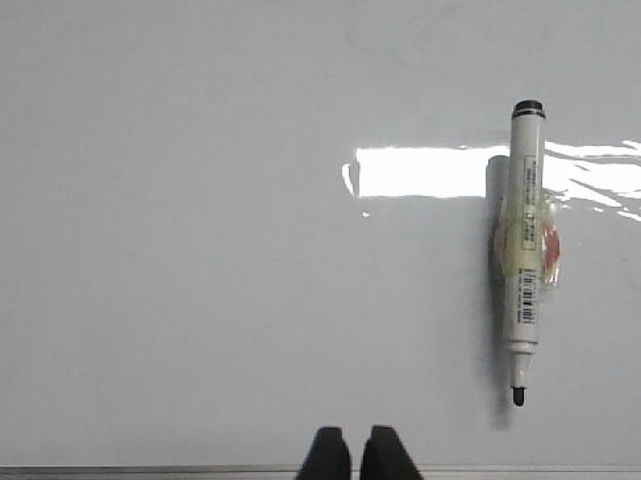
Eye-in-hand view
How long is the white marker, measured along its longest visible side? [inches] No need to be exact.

approximately 5 inches

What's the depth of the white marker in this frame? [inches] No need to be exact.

approximately 12 inches

